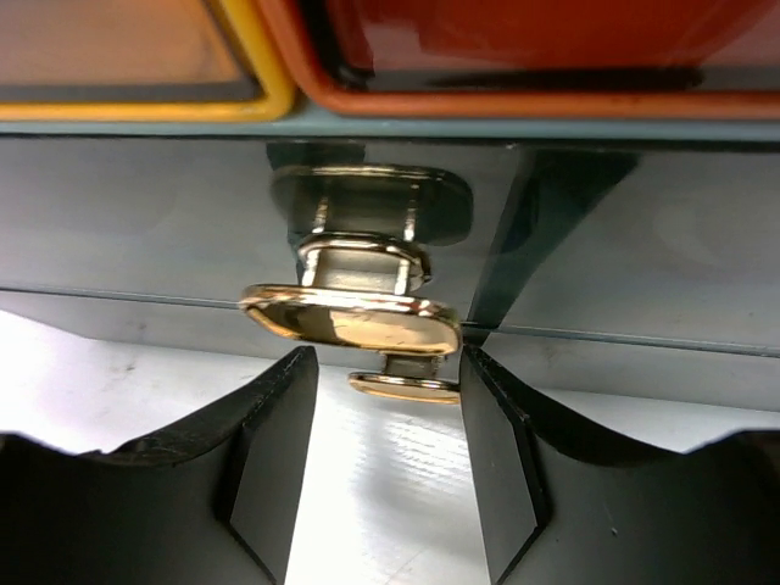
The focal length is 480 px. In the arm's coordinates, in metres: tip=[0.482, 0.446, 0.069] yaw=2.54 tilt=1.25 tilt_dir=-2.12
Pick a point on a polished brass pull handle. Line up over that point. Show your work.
Polished brass pull handle: at (351, 319)
Where the gripper would land: (385, 357)
Gap right in the picture ≈ 0.004 m
Gap up in the picture ≈ -0.009 m (measured parallel to the ground, though from here the point appears above the landing spot)
Picture right, in the arm's axes = (cos(yaw), sin(yaw)) = (cos(2.54), sin(2.54)) = (-0.824, 0.566)
Picture up, in the arm's axes = (-sin(yaw), cos(yaw)) = (-0.566, -0.824)
Move = gap right * picture right + gap up * picture up = 0.004 * (-0.824, 0.566) + (-0.009) * (-0.566, -0.824) = (0.002, 0.010) m
Target = tip + move = (0.482, 0.446) + (0.002, 0.010) = (0.484, 0.456) m
Length of the move = sqrt(0.002^2 + 0.010^2) = 0.010 m
Lined up before moving (within 0.02 m)? 0.010 < 0.02, so yes
